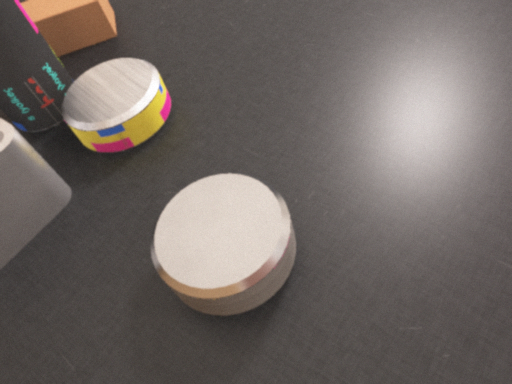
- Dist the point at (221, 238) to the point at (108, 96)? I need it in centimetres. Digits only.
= 17.3
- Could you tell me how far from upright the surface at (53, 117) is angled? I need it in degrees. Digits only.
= 1
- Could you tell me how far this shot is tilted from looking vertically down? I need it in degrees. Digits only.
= 37
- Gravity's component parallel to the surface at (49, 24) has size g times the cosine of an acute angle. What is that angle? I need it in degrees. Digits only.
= 0
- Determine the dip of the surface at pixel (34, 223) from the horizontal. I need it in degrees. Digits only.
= 90
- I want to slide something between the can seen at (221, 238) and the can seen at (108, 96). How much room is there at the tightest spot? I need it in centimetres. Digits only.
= 9.0
